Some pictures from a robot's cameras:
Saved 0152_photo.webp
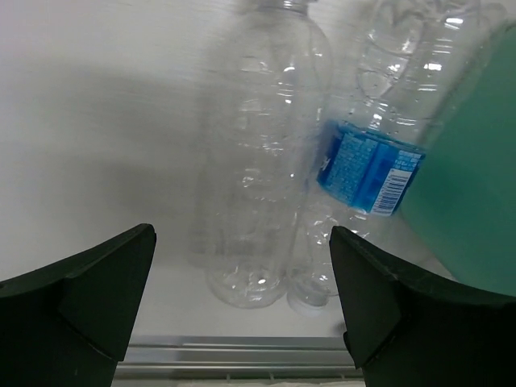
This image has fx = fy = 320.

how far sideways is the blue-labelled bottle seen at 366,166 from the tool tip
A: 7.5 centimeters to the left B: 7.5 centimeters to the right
B: 7.5 centimeters to the right
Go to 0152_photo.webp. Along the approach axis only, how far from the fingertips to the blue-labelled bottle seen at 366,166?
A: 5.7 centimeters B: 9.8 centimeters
A: 5.7 centimeters
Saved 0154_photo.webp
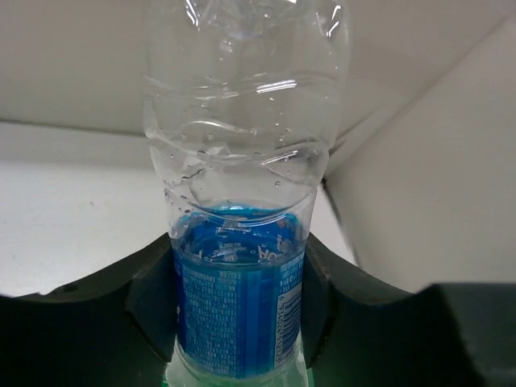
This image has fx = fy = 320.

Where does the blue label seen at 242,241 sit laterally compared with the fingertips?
0.2 centimeters to the right
